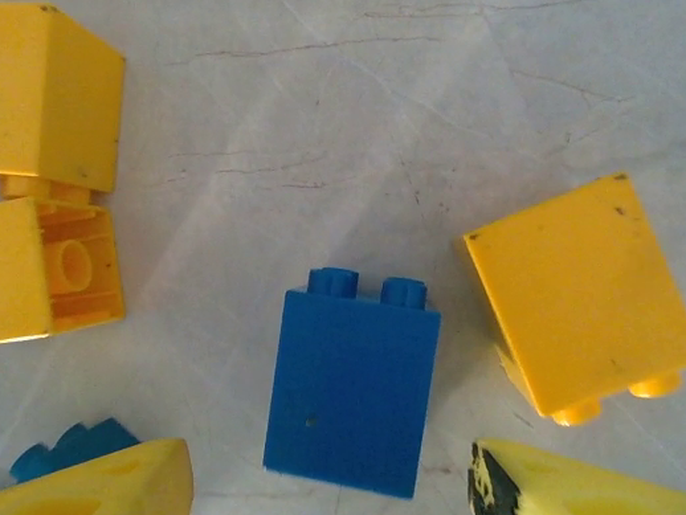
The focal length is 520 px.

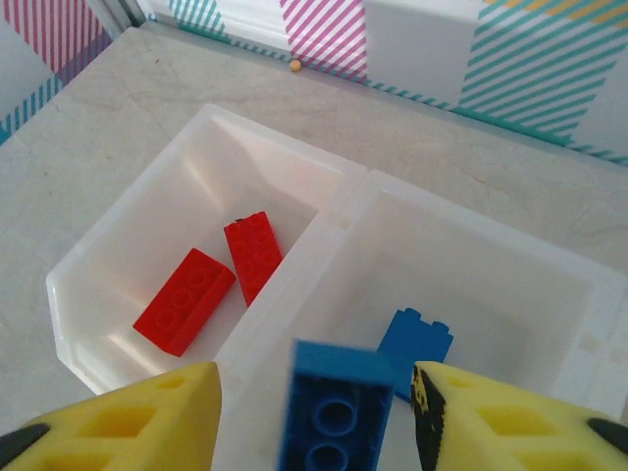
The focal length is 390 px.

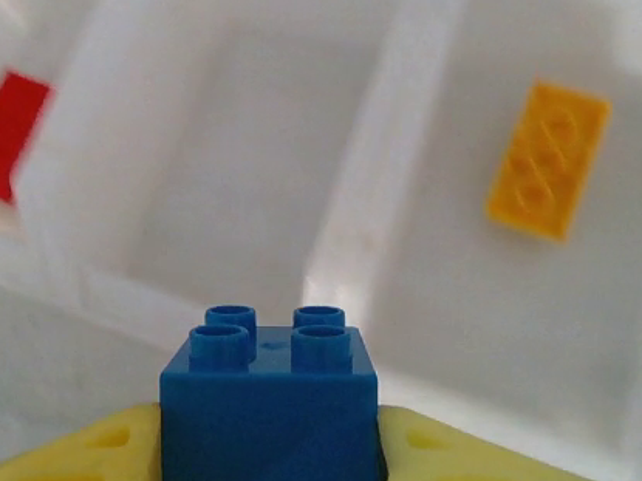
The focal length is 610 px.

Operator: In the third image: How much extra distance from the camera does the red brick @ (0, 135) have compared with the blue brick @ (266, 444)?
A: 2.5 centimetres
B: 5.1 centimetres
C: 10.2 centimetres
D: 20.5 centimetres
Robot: D
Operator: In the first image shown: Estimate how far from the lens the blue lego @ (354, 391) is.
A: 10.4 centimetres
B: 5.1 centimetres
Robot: A
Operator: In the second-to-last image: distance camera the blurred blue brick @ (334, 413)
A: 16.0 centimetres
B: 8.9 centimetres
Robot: B
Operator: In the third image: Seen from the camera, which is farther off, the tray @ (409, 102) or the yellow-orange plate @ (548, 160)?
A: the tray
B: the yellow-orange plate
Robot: B
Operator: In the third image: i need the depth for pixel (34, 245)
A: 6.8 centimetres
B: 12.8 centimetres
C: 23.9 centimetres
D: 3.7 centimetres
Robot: C
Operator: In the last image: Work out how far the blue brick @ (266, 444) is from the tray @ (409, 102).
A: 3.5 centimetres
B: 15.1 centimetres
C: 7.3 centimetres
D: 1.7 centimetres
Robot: B
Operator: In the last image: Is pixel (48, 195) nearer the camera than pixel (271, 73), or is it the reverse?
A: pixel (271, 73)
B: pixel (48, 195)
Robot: B
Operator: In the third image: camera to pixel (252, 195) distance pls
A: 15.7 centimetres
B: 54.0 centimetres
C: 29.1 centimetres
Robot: C
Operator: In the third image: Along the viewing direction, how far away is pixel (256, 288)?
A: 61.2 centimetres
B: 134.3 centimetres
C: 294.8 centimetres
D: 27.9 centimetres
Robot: D
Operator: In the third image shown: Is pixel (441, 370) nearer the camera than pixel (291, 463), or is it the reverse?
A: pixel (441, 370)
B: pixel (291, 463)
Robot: B
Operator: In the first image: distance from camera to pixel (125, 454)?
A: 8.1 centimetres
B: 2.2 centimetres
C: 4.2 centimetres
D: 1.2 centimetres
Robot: A
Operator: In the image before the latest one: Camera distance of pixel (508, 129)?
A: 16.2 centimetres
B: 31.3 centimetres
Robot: B
